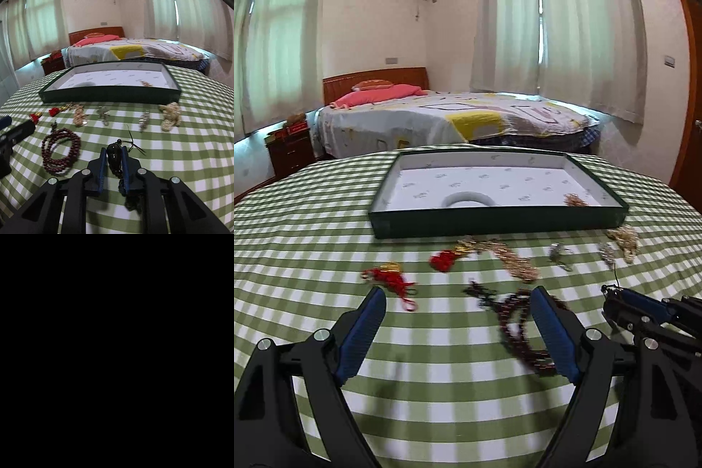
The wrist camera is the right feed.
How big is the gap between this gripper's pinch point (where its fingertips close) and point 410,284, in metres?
0.072

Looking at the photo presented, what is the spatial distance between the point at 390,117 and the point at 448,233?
2.331 ft

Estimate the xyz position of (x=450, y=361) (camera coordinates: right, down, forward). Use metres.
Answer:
(-0.011, 0.088, 0.134)

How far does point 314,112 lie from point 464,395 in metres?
2.559

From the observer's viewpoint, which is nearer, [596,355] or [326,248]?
[596,355]

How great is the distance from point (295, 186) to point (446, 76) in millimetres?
2603

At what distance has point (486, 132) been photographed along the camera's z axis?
649mm

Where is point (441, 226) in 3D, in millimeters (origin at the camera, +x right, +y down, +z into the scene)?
(-28, -7, 234)

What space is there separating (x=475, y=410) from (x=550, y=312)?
0.082 m

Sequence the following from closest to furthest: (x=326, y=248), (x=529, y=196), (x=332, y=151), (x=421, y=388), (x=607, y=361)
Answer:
(x=607, y=361)
(x=421, y=388)
(x=326, y=248)
(x=529, y=196)
(x=332, y=151)

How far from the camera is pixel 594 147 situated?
4.950 ft

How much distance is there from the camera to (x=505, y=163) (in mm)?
408

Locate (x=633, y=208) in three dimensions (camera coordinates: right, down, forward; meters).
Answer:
(0.296, -0.044, 0.314)

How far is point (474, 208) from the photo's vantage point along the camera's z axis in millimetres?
221

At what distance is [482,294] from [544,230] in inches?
4.64

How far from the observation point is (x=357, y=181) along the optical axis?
364 mm

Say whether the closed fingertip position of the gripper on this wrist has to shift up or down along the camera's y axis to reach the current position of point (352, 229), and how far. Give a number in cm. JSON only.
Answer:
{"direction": "up", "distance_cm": 4.0}

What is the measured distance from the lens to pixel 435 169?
0.391 m

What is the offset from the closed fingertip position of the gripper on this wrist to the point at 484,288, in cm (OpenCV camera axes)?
(2.0, 1.3, 5.7)

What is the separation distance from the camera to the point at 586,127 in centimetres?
125.8

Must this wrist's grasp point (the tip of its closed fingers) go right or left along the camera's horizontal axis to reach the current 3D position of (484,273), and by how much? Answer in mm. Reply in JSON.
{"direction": "right", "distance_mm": 21}

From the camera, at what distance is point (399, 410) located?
102mm

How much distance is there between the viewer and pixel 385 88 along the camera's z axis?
178.0cm

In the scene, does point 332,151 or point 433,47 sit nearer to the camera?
point 332,151

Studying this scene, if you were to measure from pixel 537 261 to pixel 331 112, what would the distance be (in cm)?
194.9

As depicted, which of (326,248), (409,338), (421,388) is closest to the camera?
(421,388)
